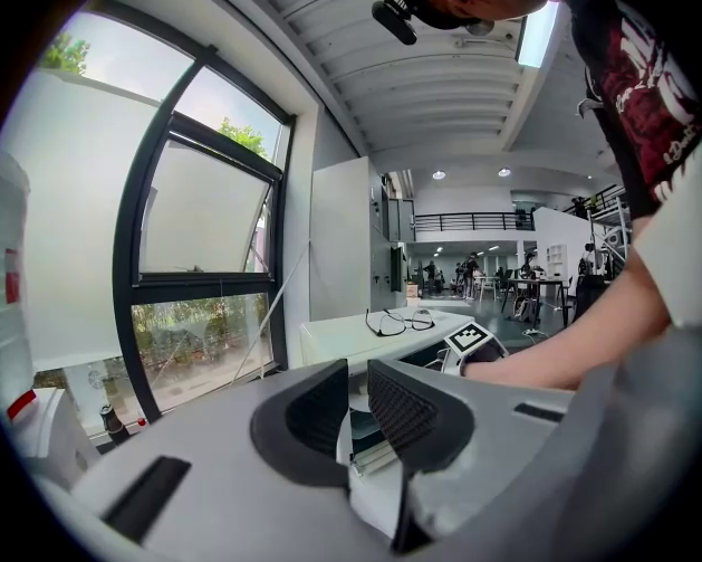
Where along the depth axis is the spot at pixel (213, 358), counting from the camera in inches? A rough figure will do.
about 33 in
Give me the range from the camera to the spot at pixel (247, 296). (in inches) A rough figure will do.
about 42 in
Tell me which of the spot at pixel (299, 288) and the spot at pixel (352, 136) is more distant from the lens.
the spot at pixel (352, 136)
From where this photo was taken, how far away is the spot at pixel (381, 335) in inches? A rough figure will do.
about 13 in
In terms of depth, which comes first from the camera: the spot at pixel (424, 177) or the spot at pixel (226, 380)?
the spot at pixel (226, 380)
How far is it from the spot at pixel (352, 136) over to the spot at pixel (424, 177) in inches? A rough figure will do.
about 207 in
